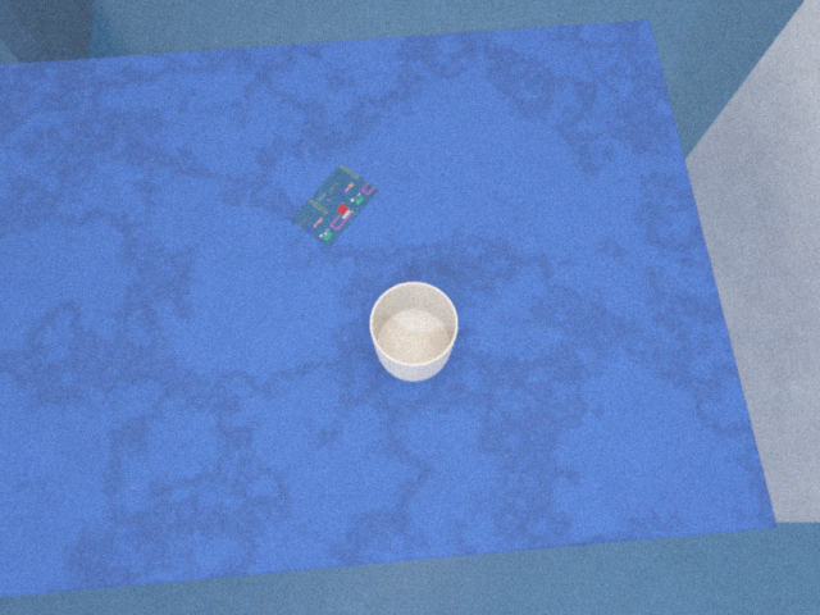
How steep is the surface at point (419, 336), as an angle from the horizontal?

Roughly 0 degrees

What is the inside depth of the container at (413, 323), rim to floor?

Roughly 6.9cm

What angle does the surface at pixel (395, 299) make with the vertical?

Roughly 1 degree

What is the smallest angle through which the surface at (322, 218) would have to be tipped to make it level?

Roughly 0 degrees

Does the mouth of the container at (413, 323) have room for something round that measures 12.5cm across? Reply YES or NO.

NO

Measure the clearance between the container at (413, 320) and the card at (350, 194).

Roughly 10.2cm

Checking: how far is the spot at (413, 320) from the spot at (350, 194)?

Roughly 16.1cm

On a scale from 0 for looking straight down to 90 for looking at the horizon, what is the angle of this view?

Roughly 19 degrees

